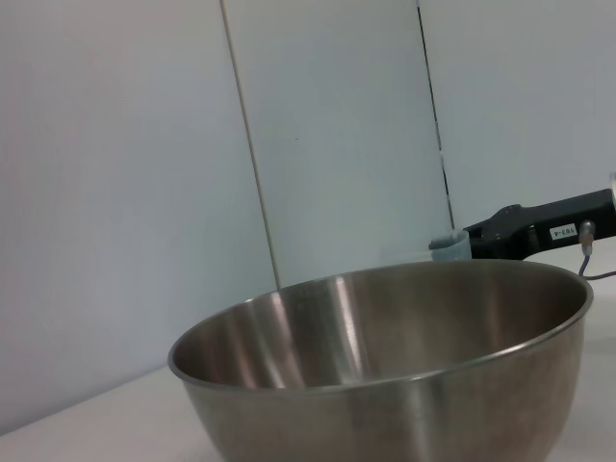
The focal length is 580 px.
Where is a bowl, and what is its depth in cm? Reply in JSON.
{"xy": [430, 361], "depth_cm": 36.3}
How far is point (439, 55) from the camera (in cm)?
85.4
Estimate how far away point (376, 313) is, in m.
0.384
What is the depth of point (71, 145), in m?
0.529
